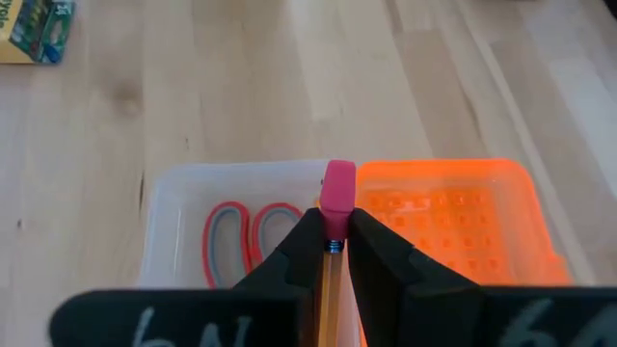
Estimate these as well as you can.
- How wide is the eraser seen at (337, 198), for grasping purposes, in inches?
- 0.4 inches
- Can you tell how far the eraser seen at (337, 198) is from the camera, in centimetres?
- 10.1 centimetres
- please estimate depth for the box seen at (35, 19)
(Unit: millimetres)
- 277 millimetres
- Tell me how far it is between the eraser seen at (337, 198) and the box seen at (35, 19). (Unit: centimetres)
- 34.0 centimetres
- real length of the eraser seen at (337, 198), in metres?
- 0.026 metres
